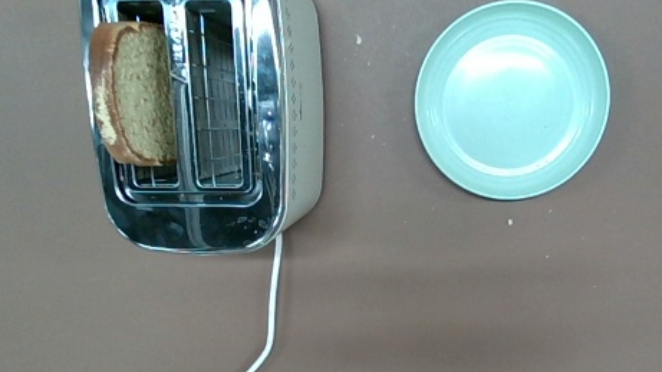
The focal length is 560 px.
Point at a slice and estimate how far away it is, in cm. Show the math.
Location: (128, 53)
Edges: (125, 22), (139, 165)
Apparent span = √((139 − 125)² + (165 − 22)²) = 144 px
Actual span ≈ 10.1 cm
Depth = focal length × actual span ÷ apparent span = 560 × 10.1 ÷ 144 = 39.3 cm
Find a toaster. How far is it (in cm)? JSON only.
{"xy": [236, 17], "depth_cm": 41.0}
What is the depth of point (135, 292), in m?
0.66
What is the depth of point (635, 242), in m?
0.62
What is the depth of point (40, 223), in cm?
64.1
